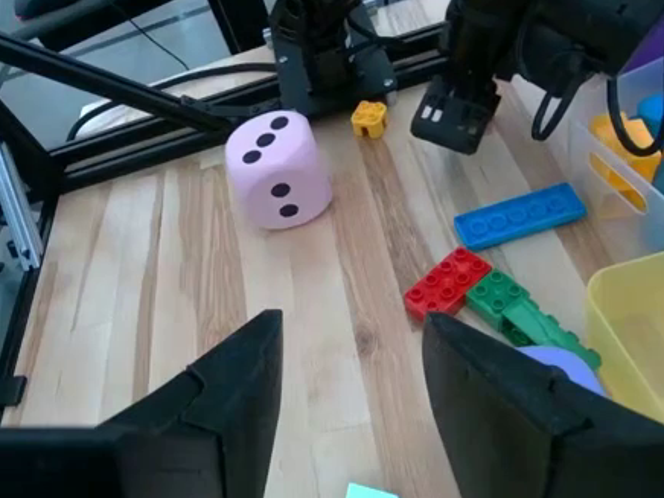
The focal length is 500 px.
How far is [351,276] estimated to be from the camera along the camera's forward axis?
1.391ft

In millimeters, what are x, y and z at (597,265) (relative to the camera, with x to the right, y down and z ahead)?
(198, 13, 378)

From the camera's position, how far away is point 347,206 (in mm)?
470

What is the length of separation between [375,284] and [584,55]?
21.6 cm

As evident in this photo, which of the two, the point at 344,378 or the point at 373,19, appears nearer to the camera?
the point at 344,378

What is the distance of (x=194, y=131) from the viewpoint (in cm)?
56.5

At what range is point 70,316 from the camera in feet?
1.543

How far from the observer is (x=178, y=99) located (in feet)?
1.713

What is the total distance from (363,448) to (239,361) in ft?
0.951

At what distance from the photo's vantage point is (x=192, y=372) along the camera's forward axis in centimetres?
7.4

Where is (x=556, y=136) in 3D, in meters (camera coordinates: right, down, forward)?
(0.205, -0.103, 0.461)

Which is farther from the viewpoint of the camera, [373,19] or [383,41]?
[373,19]

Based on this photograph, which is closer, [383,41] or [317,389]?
[317,389]

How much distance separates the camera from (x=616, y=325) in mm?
350

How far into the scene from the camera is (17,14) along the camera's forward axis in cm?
75.1

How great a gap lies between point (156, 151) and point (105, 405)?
0.963 ft

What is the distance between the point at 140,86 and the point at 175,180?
0.106 metres

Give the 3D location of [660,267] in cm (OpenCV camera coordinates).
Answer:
(20.1, 1.1, 31.2)

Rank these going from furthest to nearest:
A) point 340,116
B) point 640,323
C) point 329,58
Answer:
point 340,116 → point 329,58 → point 640,323

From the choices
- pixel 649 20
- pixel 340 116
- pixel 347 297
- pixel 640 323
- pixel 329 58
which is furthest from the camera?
pixel 340 116

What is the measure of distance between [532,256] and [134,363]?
342 mm

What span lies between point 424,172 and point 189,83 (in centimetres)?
36.7

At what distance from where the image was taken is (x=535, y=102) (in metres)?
0.492
